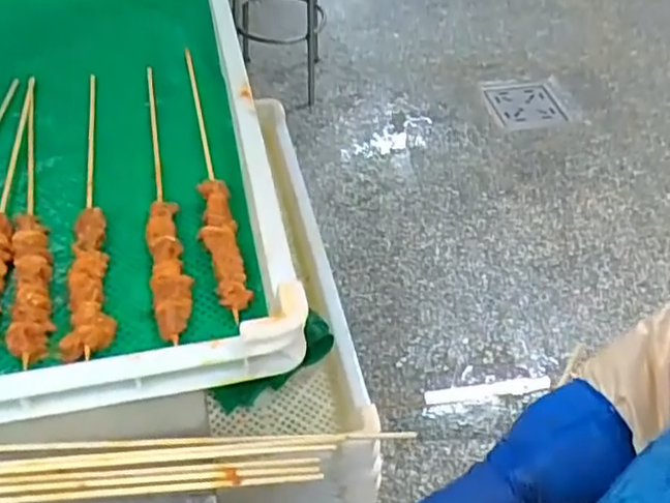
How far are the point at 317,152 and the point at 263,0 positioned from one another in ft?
1.733

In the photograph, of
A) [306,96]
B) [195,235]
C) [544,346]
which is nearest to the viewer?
[195,235]

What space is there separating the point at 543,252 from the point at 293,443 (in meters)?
1.473

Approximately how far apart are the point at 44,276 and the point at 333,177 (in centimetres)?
139.4

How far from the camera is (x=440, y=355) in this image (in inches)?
64.29

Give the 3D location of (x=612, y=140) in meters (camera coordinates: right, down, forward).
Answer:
(0.927, -0.371, 2.286)

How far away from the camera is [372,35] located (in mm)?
2376

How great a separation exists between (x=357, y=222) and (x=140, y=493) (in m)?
1.382

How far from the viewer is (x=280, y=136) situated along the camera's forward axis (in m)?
1.243

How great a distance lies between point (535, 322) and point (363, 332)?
43.6cm

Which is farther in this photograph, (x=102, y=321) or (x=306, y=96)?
(x=306, y=96)

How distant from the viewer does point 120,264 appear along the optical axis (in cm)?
69.4

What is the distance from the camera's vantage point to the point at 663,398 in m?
0.411

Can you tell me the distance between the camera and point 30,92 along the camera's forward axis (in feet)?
2.819

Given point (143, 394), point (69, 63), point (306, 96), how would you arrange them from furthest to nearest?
point (306, 96) > point (69, 63) > point (143, 394)

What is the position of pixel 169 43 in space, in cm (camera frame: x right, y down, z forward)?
(-22.6, -28.2, 93.3)

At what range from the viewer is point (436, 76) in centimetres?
237.4

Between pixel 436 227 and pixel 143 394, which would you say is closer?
pixel 143 394

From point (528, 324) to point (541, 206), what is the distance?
46.6 cm

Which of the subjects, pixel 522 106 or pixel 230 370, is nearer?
pixel 230 370

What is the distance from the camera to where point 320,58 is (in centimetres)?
224.8

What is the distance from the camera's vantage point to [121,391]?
23.14 inches

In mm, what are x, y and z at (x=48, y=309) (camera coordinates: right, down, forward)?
(-269, 55, 642)
